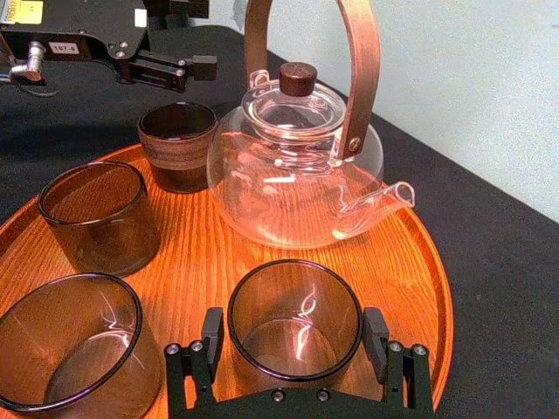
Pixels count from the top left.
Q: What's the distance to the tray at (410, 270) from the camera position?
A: 26.1 cm
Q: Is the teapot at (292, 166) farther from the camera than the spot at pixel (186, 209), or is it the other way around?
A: the spot at pixel (186, 209)
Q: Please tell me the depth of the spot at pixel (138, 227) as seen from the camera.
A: 23.6 cm
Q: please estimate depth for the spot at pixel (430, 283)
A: 25.1 cm
